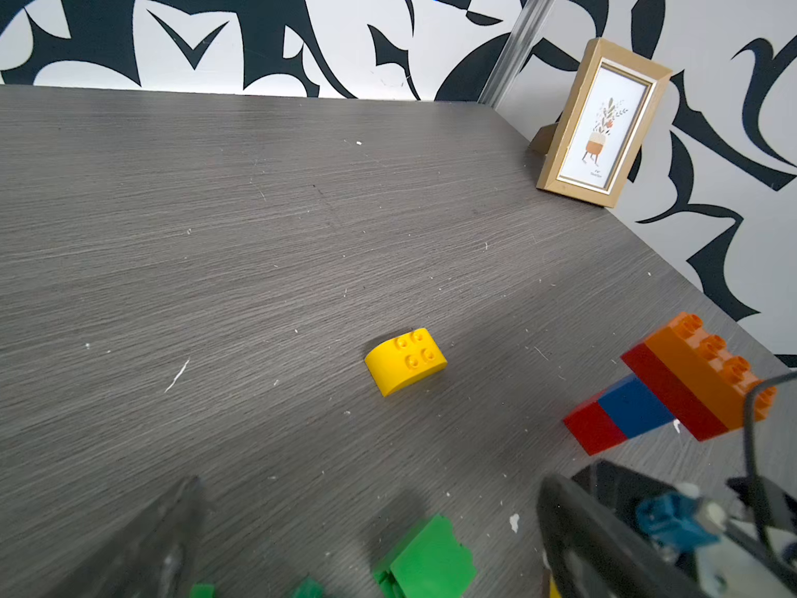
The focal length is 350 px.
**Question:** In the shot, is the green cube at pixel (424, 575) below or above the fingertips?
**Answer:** below

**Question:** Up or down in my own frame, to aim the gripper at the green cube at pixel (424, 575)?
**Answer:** down

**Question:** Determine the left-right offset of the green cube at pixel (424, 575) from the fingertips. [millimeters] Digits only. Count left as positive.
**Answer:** -30

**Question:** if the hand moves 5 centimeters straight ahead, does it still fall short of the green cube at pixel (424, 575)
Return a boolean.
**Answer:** false

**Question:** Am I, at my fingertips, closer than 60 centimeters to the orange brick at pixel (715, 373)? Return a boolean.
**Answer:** true

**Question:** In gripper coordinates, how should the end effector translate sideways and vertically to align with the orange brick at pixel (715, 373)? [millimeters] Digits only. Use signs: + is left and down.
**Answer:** (-210, 43)

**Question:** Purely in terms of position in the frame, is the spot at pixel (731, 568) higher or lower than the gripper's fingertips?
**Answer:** lower

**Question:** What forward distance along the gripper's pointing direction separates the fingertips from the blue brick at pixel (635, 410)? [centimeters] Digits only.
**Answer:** 12.7

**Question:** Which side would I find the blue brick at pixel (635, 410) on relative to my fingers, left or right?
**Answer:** right

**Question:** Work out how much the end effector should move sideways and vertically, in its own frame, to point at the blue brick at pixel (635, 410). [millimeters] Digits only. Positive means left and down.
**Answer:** (-194, 91)

